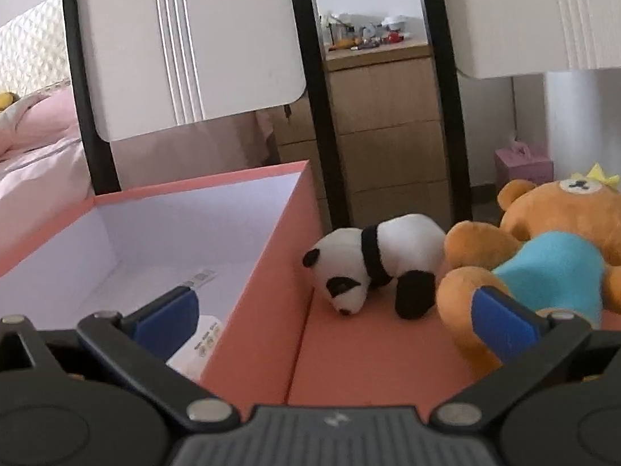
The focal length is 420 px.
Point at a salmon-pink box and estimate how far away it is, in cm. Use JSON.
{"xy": [113, 252], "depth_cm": 52.6}
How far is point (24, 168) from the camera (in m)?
0.509
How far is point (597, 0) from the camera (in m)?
0.367
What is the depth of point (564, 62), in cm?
39.3
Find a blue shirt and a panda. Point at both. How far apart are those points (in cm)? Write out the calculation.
Blue shirt: at (557, 270), depth ≈ 21.4 cm
Panda: at (349, 262), depth ≈ 30.8 cm
Offset across the image ≈ 11.6 cm
Depth offset = 30.8 - 21.4 = 9.4 cm
Total distance = √(offset across the image² + depth offset²) = √(11.6² + 9.4²) = 14.9 cm
